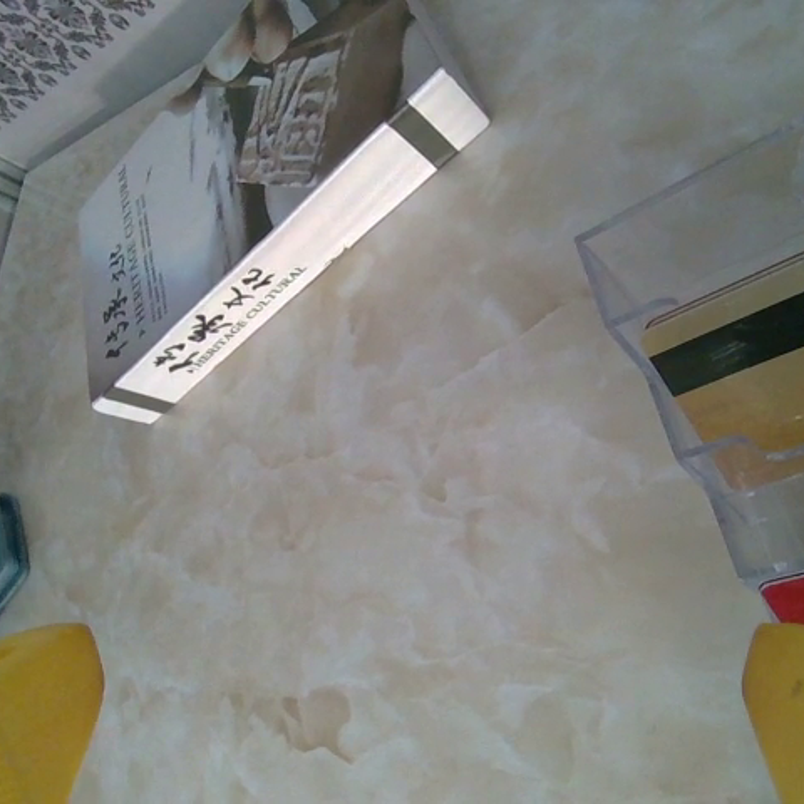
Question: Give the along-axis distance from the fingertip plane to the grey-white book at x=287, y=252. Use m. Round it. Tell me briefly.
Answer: About 0.26 m, forward only.

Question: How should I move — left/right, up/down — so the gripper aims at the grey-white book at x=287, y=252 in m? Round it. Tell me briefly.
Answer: Move 0.07 m left and 0.00 m up to align with the grey-white book at x=287, y=252.

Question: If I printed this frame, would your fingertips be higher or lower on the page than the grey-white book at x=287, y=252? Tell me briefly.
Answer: In the frame, the fingertips appear lower than the grey-white book at x=287, y=252.

